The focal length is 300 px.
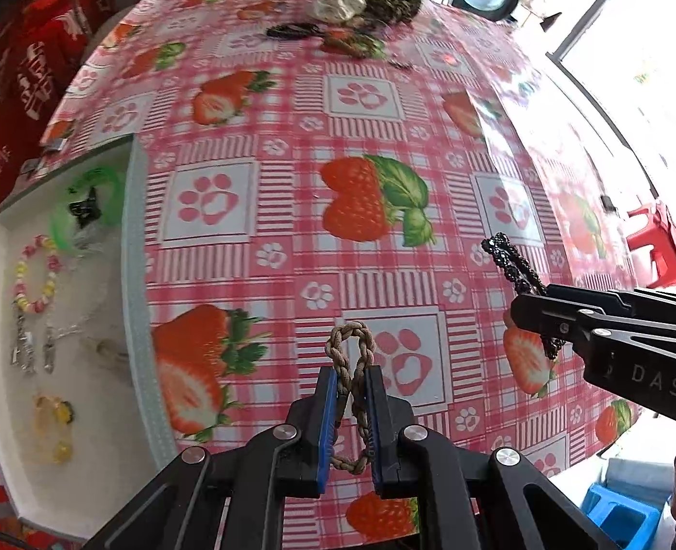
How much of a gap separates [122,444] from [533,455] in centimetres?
31.2

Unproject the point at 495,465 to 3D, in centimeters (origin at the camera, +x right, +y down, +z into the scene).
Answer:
(4.2, 5.0, 5.9)

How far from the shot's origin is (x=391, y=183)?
22.5cm

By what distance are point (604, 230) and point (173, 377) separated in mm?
472

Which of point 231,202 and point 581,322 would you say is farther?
point 231,202

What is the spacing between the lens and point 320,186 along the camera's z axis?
21.6 centimetres

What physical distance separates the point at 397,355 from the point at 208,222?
16.0cm

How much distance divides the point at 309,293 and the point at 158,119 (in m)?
0.231

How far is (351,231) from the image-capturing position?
0.207m

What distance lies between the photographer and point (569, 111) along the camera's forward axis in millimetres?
342

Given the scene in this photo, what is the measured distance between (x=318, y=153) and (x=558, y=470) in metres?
0.349

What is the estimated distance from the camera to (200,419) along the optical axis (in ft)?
0.520

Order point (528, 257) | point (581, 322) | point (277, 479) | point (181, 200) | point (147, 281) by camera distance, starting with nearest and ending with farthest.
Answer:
point (277, 479) → point (581, 322) → point (147, 281) → point (181, 200) → point (528, 257)

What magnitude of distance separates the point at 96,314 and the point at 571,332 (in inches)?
11.15

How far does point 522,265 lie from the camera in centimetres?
15.0

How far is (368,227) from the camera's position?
21.0 centimetres

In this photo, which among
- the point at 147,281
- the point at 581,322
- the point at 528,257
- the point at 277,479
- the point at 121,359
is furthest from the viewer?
the point at 528,257

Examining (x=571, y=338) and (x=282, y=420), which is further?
(x=282, y=420)

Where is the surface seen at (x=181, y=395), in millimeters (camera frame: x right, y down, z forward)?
(-102, 75, 161)

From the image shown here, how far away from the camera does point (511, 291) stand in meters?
0.211

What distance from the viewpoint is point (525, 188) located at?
0.250 metres

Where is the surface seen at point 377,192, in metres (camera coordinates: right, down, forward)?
(0.030, -0.063, 0.220)

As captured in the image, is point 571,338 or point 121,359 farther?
point 121,359
